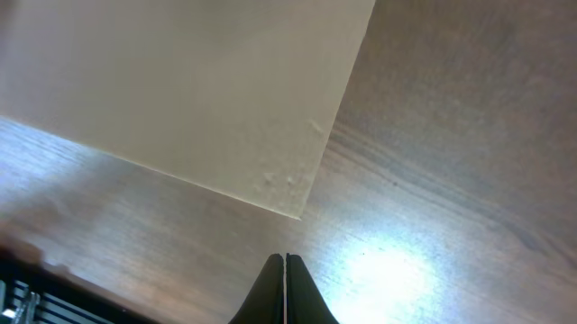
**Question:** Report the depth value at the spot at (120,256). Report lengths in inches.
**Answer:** 14.5 inches.

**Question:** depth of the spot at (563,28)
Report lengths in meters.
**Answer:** 0.237 meters.

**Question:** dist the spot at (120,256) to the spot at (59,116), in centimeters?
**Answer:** 25.2 centimeters.

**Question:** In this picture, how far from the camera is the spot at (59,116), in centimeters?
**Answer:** 17.8 centimeters.

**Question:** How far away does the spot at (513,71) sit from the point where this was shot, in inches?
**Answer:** 9.9 inches.

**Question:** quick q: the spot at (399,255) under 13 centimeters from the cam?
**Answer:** No.

